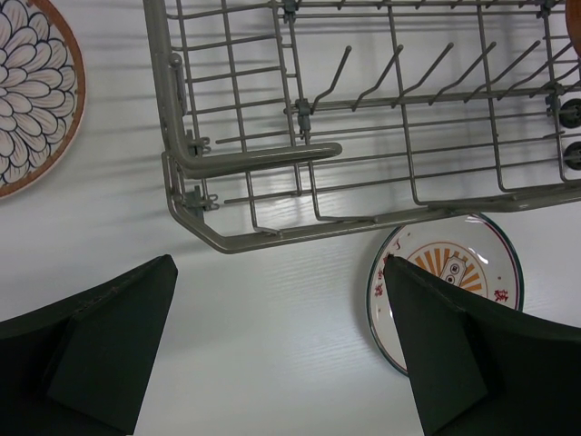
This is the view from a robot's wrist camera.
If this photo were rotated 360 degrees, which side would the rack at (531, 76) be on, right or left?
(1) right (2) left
1
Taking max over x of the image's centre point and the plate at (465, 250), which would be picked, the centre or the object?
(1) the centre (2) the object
2
